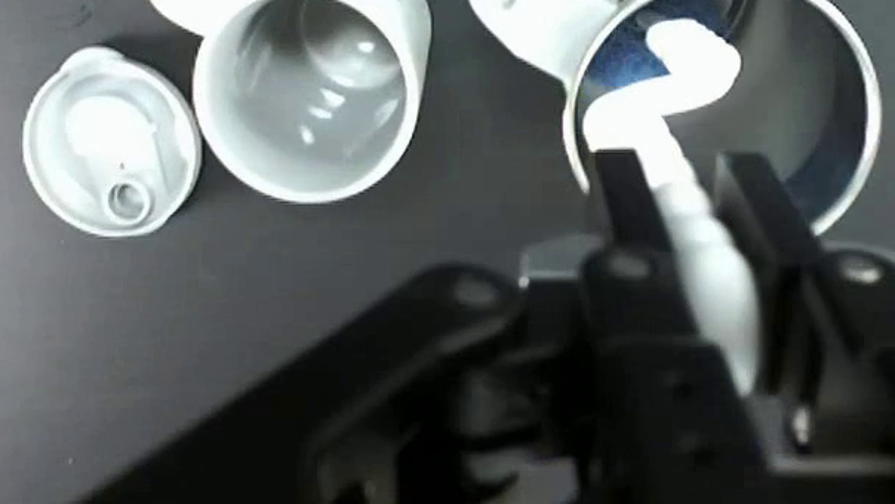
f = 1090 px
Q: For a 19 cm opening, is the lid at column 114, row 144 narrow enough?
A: yep
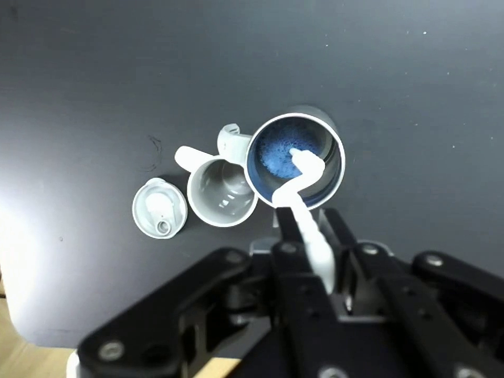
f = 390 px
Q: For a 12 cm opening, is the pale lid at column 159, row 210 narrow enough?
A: yep
